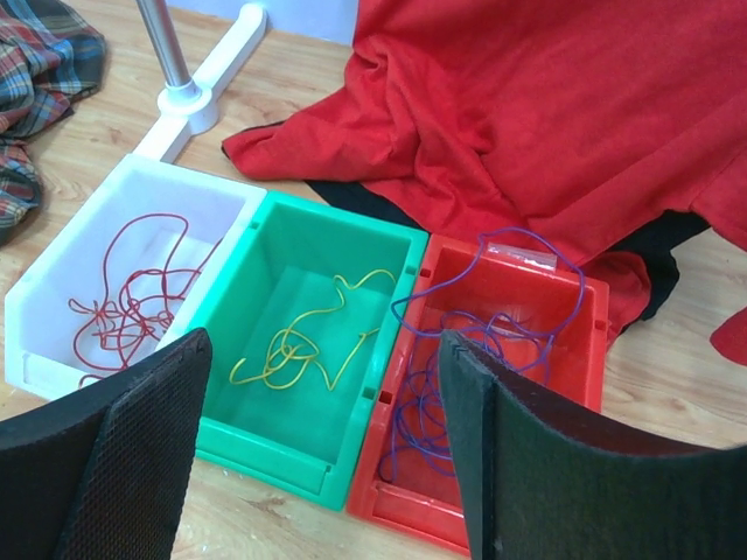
Prompt: Which object has the smaller distance to the gripper's fingertips, the red bin located at (593, 351) or the white bin located at (200, 200)?
Response: red bin

Prompt: Moving the green bin located at (346, 233) toward the red bin located at (593, 351): up or down, as seen in the picture?
Response: down

Prompt: If the green bin located at (346, 233) were picked up and set down at the white bin located at (200, 200), which way would it have moved across the image: left or right?
Response: left

